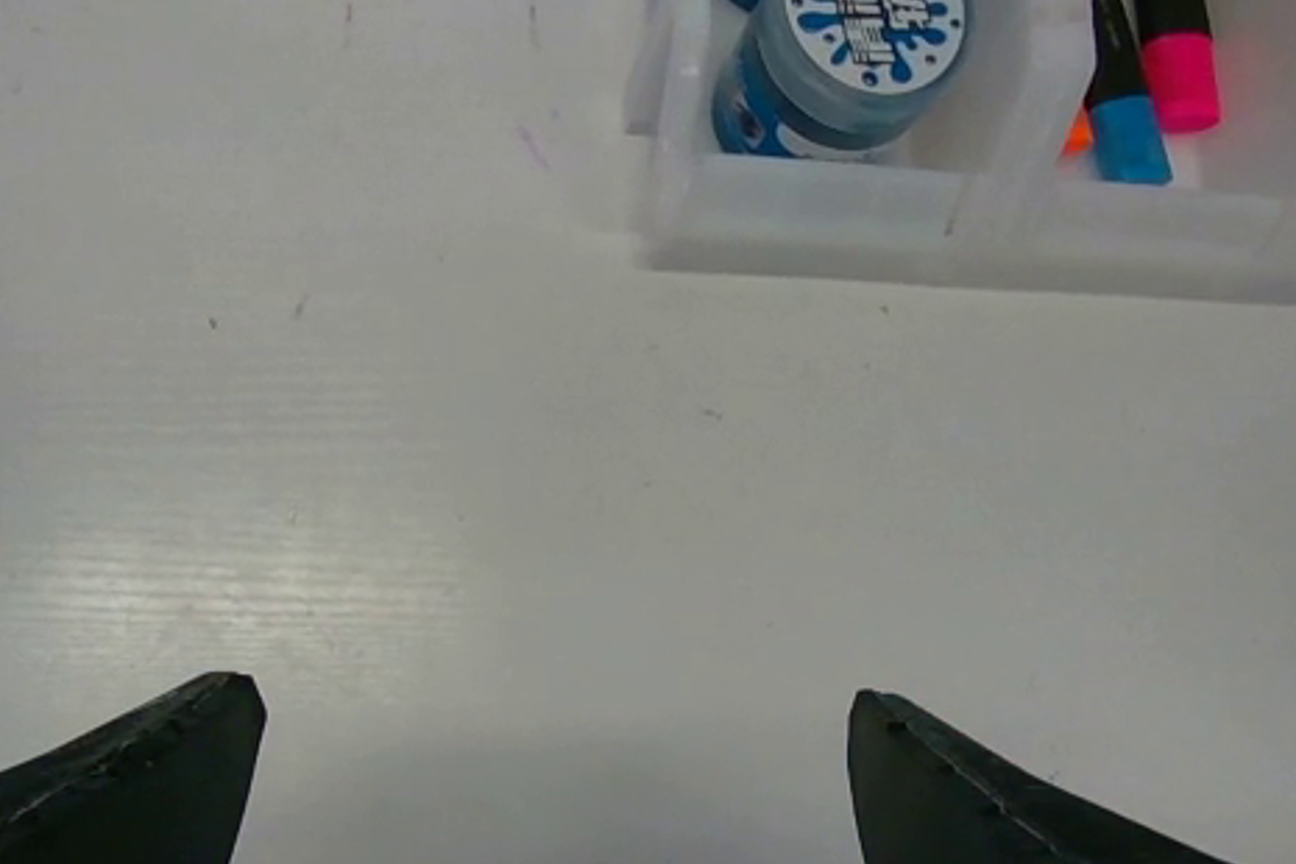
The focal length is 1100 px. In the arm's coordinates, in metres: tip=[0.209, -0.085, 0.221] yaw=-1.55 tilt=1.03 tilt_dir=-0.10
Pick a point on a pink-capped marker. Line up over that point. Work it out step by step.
Pink-capped marker: at (1163, 51)
Where the gripper would land: (449, 723)
Offset right in the picture ≈ 0.258 m
Offset up in the picture ≈ 0.252 m
Picture right, in the arm's axes = (cos(yaw), sin(yaw)) = (cos(-1.55), sin(-1.55)) = (0.021, -1.000)
Picture up, in the arm's axes = (-sin(yaw), cos(yaw)) = (1.000, 0.021)
Move = offset right × picture right + offset up × picture up = 0.258 × (0.021, -1.000) + 0.252 × (1.000, 0.021) = (0.257, -0.253) m
New position = tip + move = (0.209, -0.085) + (0.257, -0.253) = (0.466, -0.338) m
Distance to move = √(0.257² + (-0.253)²) = 0.361 m
Lined up before moving (within 0.02 m)? 0.361 ≥ 0.02, so no
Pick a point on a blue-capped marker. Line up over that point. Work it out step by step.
Blue-capped marker: at (1127, 126)
Where the gripper would land: (449, 723)
Offset right in the picture ≈ 0.242 m
Offset up in the picture ≈ 0.220 m
Picture right, in the arm's axes = (cos(yaw), sin(yaw)) = (cos(-1.55), sin(-1.55)) = (0.021, -1.000)
Picture up, in the arm's axes = (-sin(yaw), cos(yaw)) = (1.000, 0.021)
Move = offset right × picture right + offset up × picture up = 0.242 × (0.021, -1.000) + 0.220 × (1.000, 0.021) = (0.225, -0.237) m
New position = tip + move = (0.209, -0.085) + (0.225, -0.237) = (0.434, -0.322) m
Distance to move = √(0.225² + (-0.237)²) = 0.327 m
Lined up before moving (within 0.02 m)? 0.327 ≥ 0.02, so no
